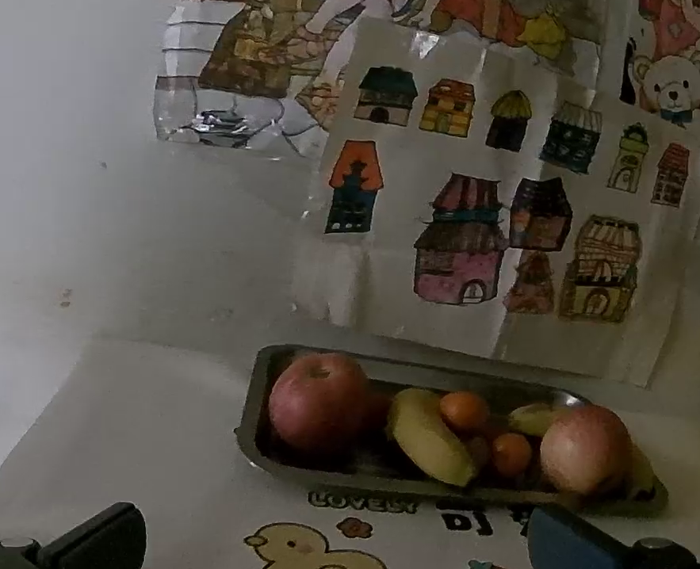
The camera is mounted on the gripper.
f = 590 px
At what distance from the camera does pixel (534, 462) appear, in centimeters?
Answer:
~39 centimeters.
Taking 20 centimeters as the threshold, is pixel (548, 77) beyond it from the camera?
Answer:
Yep.
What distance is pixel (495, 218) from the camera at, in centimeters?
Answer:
~51 centimeters.
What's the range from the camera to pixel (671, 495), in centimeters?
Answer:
~39 centimeters.
